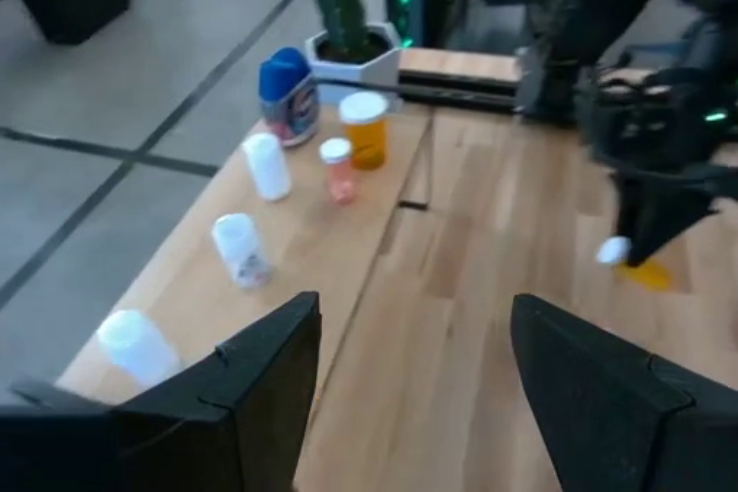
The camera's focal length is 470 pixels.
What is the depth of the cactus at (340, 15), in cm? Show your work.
True size ≈ 5.8 cm
Edge pixels: (322, 19), (363, 10)
Apparent size = √((363 − 322)² + (19 − 10)²) = 42 px
Depth = focal length × true size / apparent size = 470 × 5.8 / 42 = 64.9 cm
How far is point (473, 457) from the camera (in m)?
0.44
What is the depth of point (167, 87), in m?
2.44
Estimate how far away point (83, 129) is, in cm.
223.8
